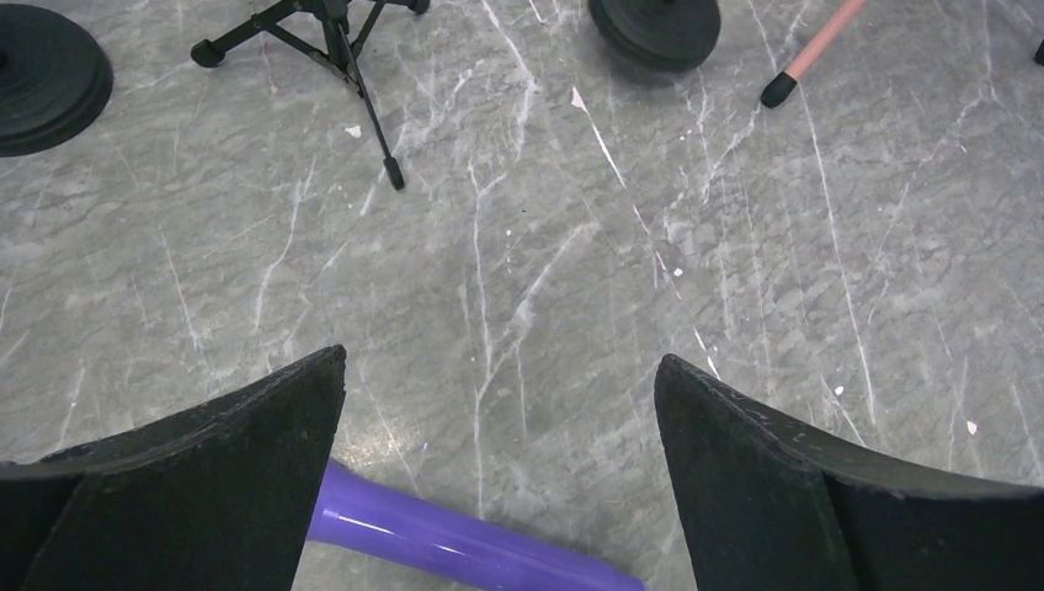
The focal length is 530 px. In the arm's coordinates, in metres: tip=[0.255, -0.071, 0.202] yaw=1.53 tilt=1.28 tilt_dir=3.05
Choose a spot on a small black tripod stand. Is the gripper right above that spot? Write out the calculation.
Small black tripod stand: pixel (212, 49)
Where the gripper would land: (461, 444)
Gap right in the image ~ -0.192 m
Gap up in the image ~ 0.262 m
Image right, in the arm's axes = (cos(yaw), sin(yaw)) = (cos(1.53), sin(1.53)) = (0.041, 0.999)
Image up, in the arm's axes = (-sin(yaw), cos(yaw)) = (-0.999, 0.041)
Move = gap right * image right + gap up * image up = -0.192 * (0.041, 0.999) + 0.262 * (-0.999, 0.041) = (-0.270, -0.181) m
Goal = tip + move = (0.255, -0.071) + (-0.270, -0.181) = (-0.015, -0.252) m
Length of the move = sqrt((-0.270)**2 + (-0.181)**2) = 0.325 m
Lined up (within 0.02 m)? 0.325 >= 0.02, so no
